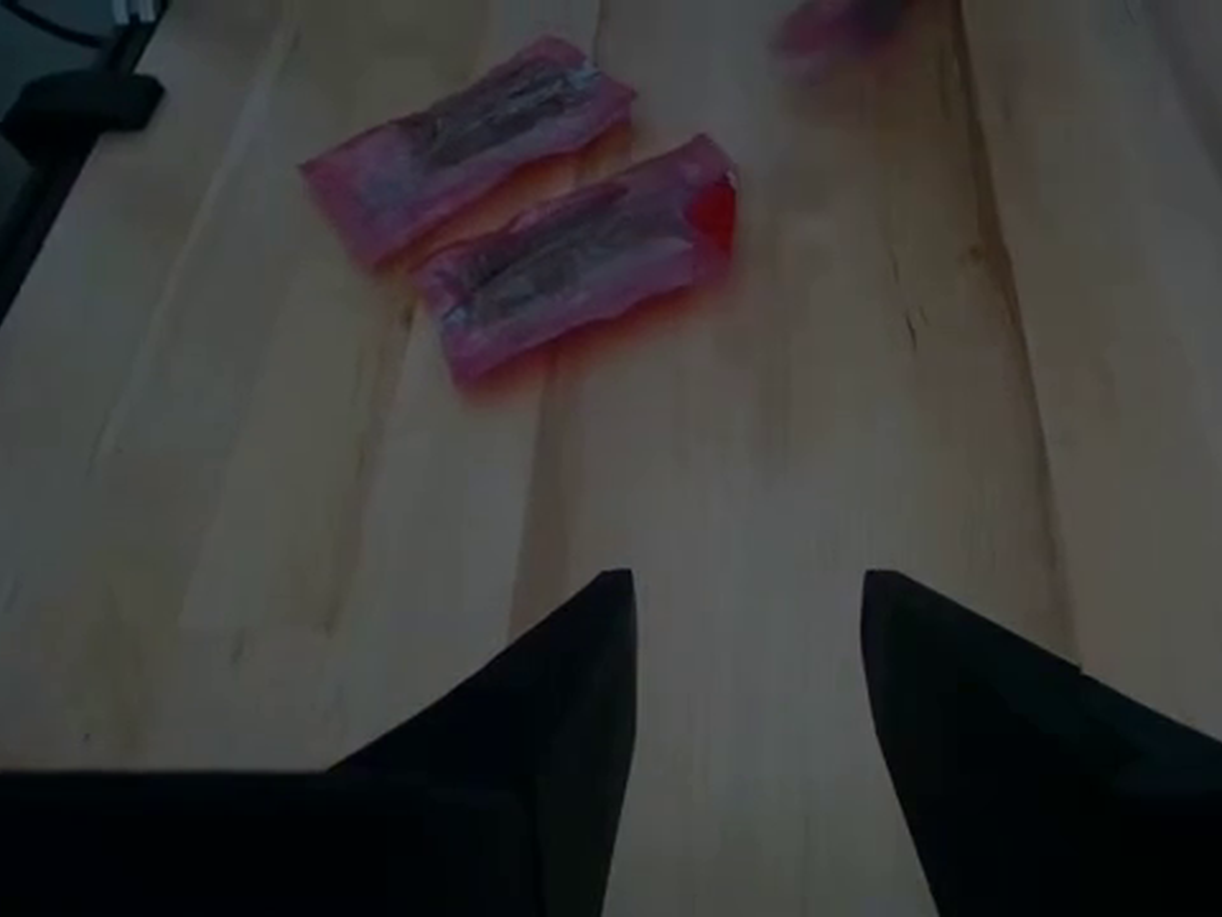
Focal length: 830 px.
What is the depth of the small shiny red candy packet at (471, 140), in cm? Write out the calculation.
True size ≈ 10.8 cm
Edges: (333, 218), (597, 71)
Size in the image = √((597 − 333)² + (218 − 71)²) = 302 px
Depth = focal length × true size / size in the image = 830 × 10.8 / 302 = 29.7 cm
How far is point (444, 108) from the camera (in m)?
0.299
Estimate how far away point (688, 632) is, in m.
0.205
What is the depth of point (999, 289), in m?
0.243
